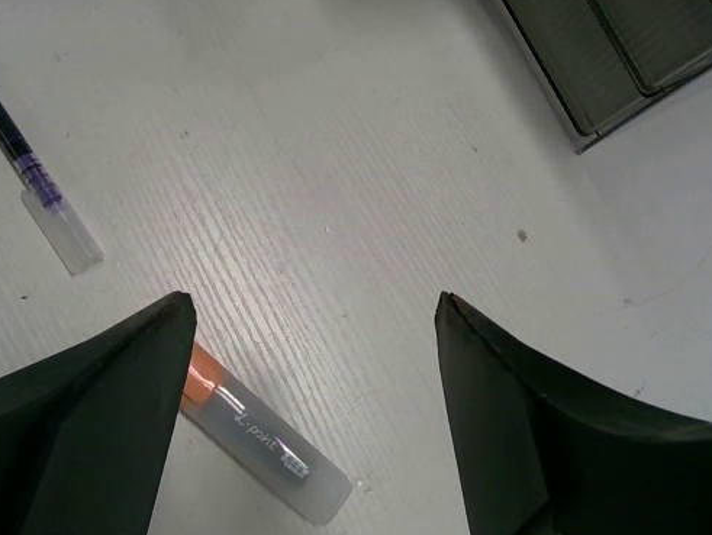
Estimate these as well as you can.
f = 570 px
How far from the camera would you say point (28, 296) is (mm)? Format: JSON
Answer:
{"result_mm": 235}
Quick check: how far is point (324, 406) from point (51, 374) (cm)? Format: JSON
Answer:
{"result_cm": 18.2}
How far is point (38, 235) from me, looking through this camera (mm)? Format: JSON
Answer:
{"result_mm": 241}
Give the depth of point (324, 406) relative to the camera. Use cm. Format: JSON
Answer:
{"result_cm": 26.2}
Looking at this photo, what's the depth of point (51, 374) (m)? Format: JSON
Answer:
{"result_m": 0.089}
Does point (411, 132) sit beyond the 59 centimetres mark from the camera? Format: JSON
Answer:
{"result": false}
